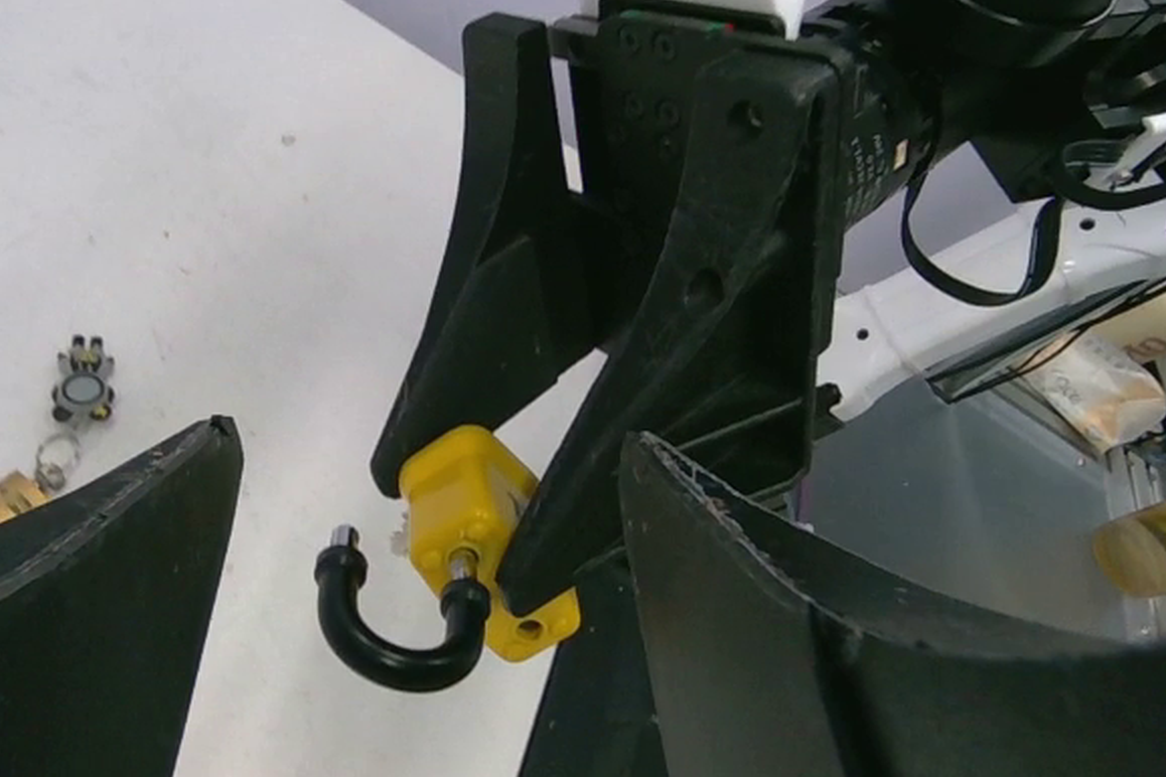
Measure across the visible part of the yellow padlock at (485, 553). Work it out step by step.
Physical span: about 5.6 cm
Edge pixels: (444, 435), (522, 659)
Span in pixels = sqrt((522 - 444)^2 + (659 - 435)^2) = 237 px
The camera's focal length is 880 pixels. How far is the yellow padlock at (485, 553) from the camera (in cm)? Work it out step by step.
Distance from the camera = focal length * physical span / span in pixels = 880 * 5.6 / 237 = 20.8 cm
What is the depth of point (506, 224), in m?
0.22
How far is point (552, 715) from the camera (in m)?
0.50
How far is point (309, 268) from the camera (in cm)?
59.2
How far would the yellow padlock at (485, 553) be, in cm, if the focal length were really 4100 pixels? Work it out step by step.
Distance from the camera = focal length * physical span / span in pixels = 4100 * 5.6 / 237 = 96.9 cm
